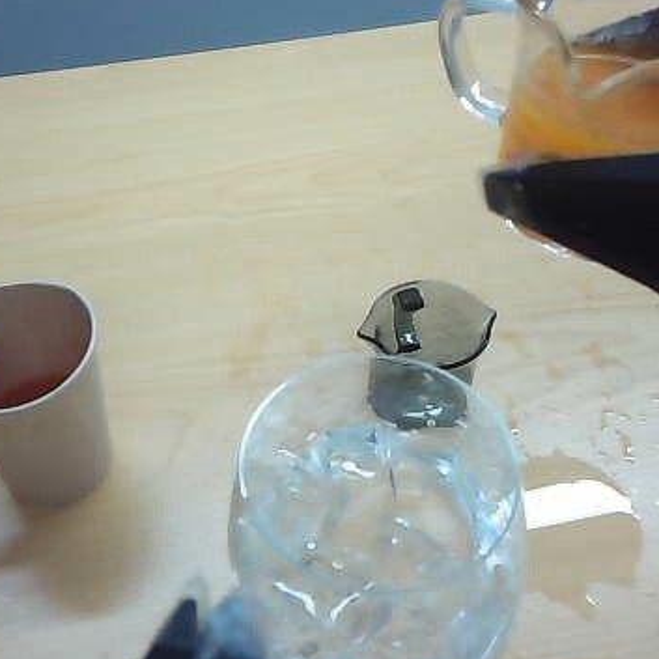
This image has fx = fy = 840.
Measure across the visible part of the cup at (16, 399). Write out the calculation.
Physical size: about 10.7 cm
Endpoints: (4, 283), (28, 502)
Apparent size = sqrt((28 - 4)^2 + (502 - 283)^2) = 220 px
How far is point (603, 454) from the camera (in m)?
0.428
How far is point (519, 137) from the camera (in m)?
0.199
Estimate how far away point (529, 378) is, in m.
0.464
